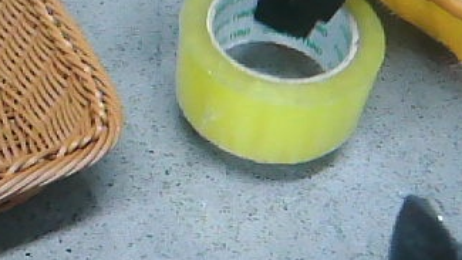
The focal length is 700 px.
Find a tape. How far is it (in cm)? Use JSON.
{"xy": [259, 115], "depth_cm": 35.4}
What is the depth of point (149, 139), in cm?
41.0
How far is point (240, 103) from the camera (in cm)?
35.2
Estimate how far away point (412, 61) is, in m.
0.484
